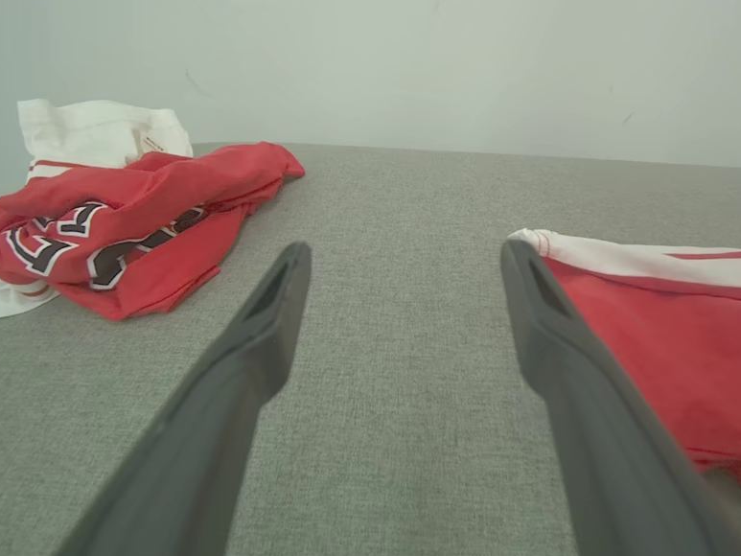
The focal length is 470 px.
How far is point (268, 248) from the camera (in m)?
0.307
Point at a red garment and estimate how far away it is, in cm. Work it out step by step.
Location: (74, 233)
Edge pixels: (90, 166), (119, 319)
Size in the image = √((119 − 90)² + (319 − 166)²) = 156 px
True size ≈ 8.5 cm
Depth = focal length × true size ÷ size in the image = 470 × 8.5 ÷ 156 = 25.6 cm
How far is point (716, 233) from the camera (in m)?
0.339
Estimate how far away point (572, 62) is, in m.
0.583
